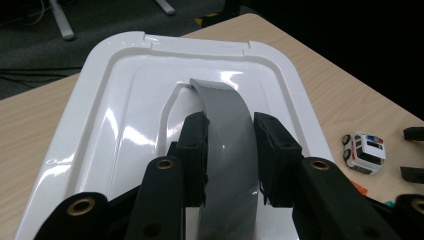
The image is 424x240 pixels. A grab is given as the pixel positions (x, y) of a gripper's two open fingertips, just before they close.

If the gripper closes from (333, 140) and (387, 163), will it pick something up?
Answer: Yes

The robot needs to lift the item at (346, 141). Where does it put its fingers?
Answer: [[333, 152], [387, 161]]

